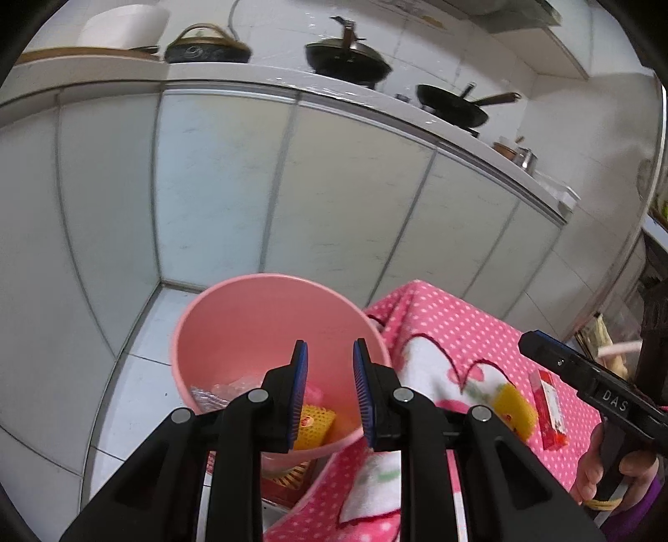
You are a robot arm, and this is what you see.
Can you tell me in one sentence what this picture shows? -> A wide-angle view from a gripper shows a pink tub and a pink dotted cloth in a kitchen, with pans on the counter above.
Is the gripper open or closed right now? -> The gripper is open.
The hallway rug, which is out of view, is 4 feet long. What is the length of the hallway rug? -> 4 feet
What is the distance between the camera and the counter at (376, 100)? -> Around 51.2cm.
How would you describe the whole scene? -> This is a tiled kitchen with pale cabinet panels and dark cookware sitting on a curved-looking counter. Below, a round pink tub holds a few items beside a pink and white dotted cloth with a yellow object and a red and white box on it. Black gripper jaws reach in from the bottom, and a hand holds another black device at the right.
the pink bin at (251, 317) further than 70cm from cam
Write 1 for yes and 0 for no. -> 0
